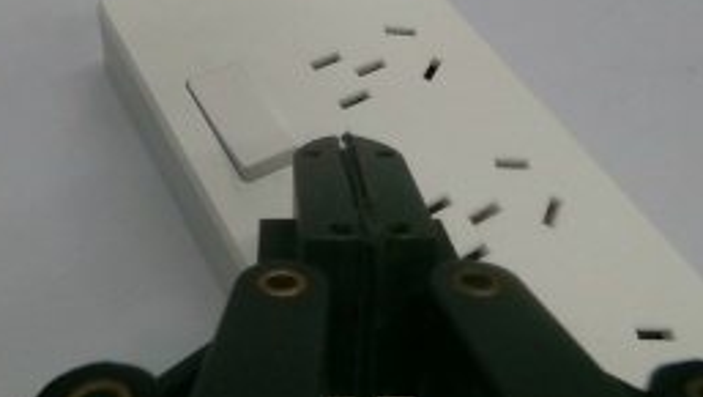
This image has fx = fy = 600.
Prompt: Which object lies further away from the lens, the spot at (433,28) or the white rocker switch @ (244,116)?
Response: The spot at (433,28).

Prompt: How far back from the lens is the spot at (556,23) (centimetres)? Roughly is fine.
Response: 20 centimetres.

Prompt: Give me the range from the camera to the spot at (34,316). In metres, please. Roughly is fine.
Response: 0.12 metres.

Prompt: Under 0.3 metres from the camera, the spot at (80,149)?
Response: Yes.

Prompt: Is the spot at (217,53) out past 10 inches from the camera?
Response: No.

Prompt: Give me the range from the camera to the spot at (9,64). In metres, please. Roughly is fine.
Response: 0.15 metres.

